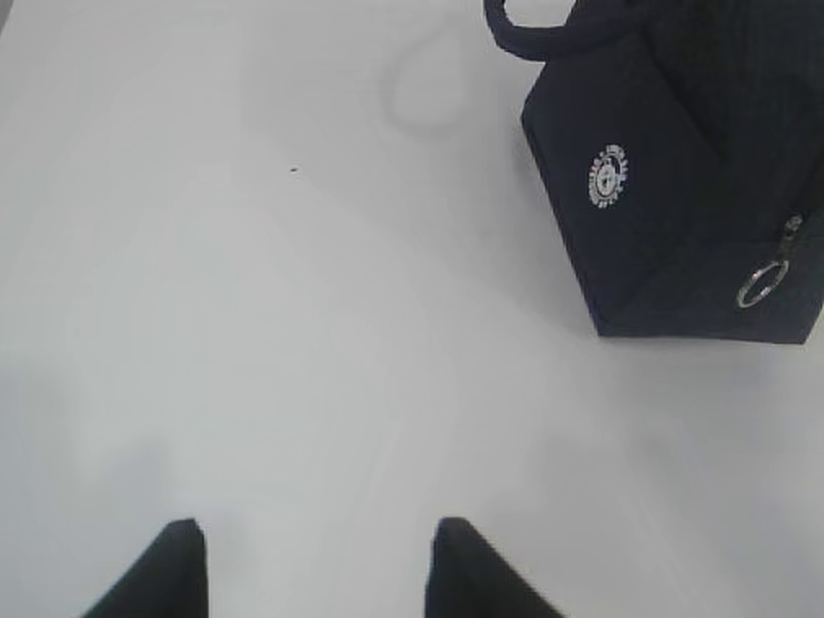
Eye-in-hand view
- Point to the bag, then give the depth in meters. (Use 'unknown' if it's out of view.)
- [694, 180], 0.343 meters
